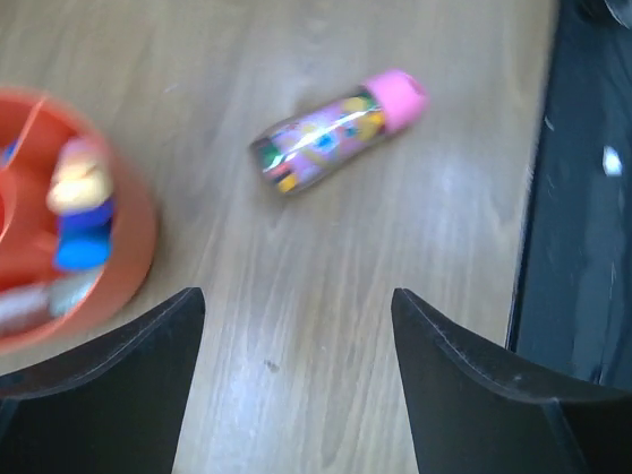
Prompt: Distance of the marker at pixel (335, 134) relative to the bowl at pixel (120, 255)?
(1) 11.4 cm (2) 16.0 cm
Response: (2) 16.0 cm

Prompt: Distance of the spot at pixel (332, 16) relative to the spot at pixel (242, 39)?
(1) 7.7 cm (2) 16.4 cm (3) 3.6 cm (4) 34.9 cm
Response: (1) 7.7 cm

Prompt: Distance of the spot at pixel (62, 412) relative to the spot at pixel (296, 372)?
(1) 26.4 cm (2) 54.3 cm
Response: (1) 26.4 cm

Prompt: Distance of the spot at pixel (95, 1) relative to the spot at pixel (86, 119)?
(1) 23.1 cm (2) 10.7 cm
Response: (2) 10.7 cm

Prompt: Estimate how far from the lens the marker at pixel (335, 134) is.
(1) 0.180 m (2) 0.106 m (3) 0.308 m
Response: (3) 0.308 m

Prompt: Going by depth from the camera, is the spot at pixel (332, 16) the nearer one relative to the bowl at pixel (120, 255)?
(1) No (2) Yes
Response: (1) No

